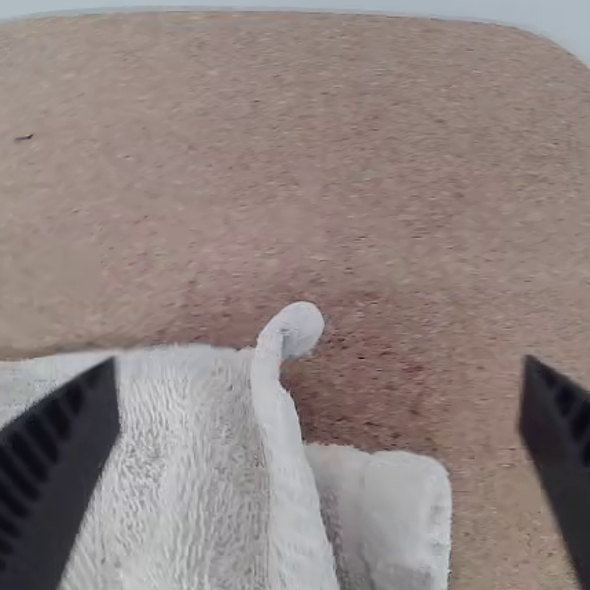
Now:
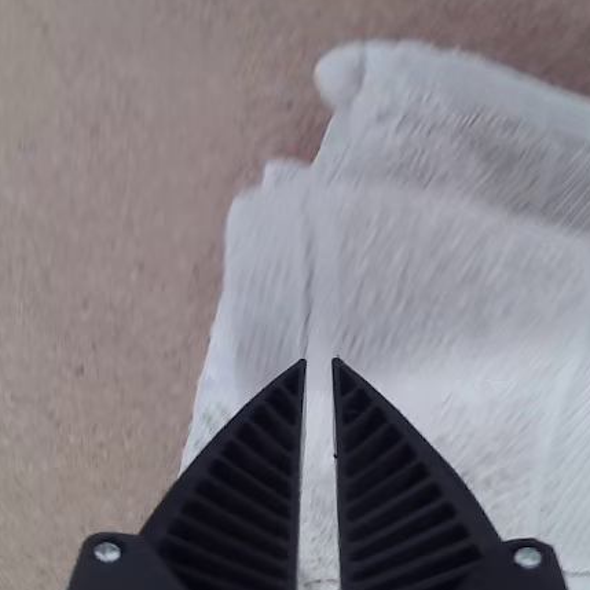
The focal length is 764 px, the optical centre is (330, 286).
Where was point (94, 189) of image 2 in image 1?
out of view
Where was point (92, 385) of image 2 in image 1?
out of view
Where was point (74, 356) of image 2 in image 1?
out of view
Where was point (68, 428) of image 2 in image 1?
out of view
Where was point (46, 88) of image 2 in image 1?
out of view
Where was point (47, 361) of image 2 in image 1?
out of view
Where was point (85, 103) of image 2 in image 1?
out of view
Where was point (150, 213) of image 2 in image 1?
out of view
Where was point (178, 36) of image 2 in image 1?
out of view
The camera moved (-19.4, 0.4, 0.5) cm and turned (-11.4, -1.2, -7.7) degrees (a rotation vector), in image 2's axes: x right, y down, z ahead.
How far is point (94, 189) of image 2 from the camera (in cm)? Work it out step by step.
Same point in image 1: out of view, so can't triangulate
Depth ≈ 19.8 cm
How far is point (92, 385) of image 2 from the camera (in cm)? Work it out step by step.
Same point in image 1: out of view, so can't triangulate
Depth ≈ 20.1 cm
